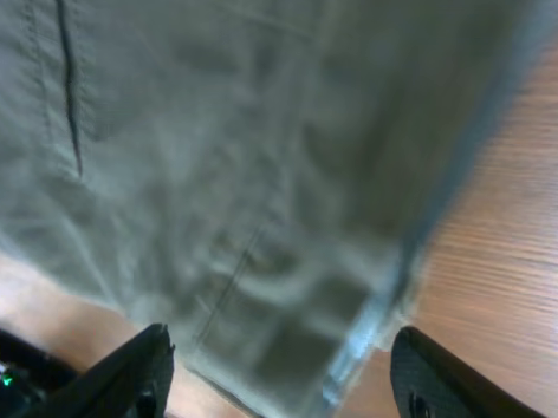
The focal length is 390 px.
How far does the arm still need to advance before the fingertips are even with the shorts at (202, 147)? 6 cm.
Gripper vs the shorts at (202, 147) in the camera picture: move up or move down to point straight at it? Up.
In which direction and by how much should the end effector translate sideways to align with the shorts at (202, 147)? Left 3 cm.
